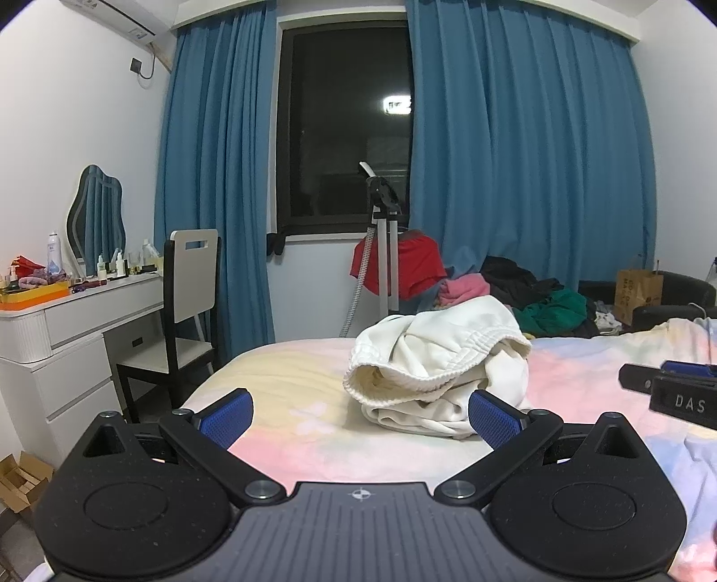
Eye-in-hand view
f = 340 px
depth of the chair at column 188, row 305:
1.29 m.
pixel column 311, row 269 to pixel column 80, row 389 dist:
1.40 m.
